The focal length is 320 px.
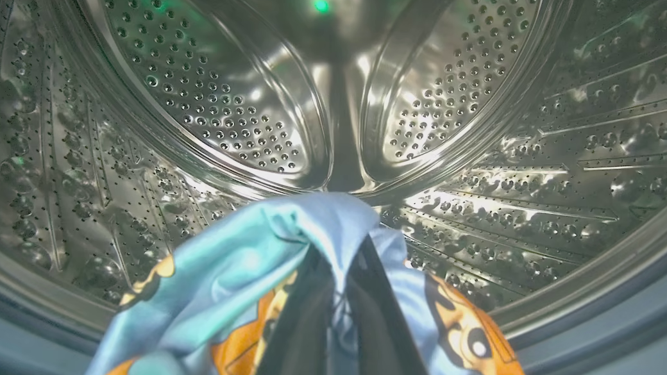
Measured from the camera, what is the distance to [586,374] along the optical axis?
142 mm

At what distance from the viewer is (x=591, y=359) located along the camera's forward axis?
0.14m

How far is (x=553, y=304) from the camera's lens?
0.555 feet

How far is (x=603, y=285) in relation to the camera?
0.15 m

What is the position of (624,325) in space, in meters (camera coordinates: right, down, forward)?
(0.132, 0.063, 0.137)

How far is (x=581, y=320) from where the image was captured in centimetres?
15.4

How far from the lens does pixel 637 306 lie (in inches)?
5.34

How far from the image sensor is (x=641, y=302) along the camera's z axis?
0.443ft

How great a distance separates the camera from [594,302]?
15.2 cm

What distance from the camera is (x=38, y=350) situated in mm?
137
